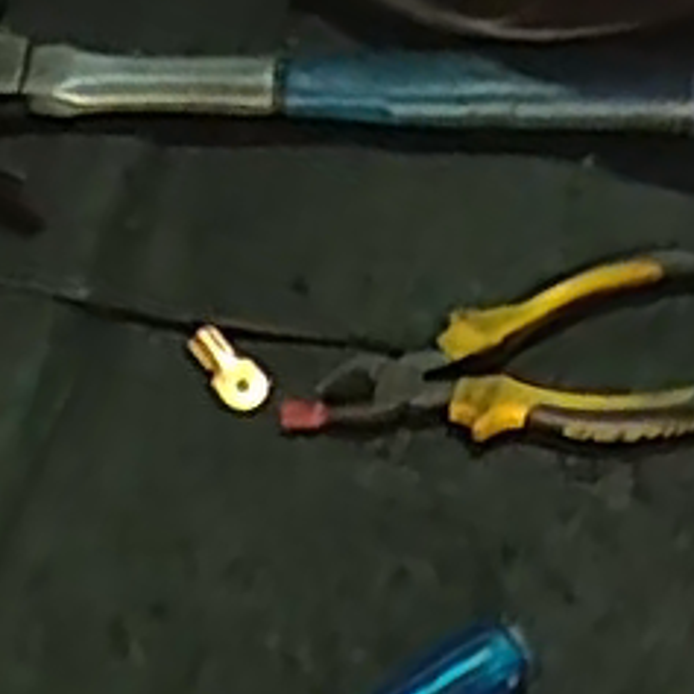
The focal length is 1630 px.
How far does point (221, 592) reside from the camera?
23.46 inches

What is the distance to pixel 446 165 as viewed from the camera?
0.69 metres

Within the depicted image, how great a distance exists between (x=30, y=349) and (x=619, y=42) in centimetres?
27.6

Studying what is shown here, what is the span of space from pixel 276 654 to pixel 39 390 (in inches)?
5.67

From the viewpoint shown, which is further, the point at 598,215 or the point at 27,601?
the point at 598,215

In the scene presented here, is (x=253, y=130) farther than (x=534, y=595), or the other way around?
(x=253, y=130)

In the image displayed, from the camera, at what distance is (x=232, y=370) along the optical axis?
2.098 feet

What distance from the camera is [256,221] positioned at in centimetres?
68.6

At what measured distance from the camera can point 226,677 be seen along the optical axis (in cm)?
58.9

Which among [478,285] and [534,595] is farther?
[478,285]

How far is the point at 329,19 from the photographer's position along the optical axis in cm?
72.7

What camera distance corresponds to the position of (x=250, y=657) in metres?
0.59

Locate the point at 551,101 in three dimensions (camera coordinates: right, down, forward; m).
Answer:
(0.084, -0.101, 0.671)

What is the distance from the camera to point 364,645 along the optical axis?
1.952 ft

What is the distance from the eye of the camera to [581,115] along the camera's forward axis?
2.198 feet

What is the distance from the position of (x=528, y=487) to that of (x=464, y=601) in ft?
0.17

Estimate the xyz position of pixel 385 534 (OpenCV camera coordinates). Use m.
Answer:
(0.014, 0.070, 0.604)

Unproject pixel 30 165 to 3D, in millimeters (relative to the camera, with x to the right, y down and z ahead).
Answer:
(-132, -76, 691)

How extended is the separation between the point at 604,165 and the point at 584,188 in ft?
0.05

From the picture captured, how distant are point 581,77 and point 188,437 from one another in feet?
0.74

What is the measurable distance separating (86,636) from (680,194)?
30.1cm
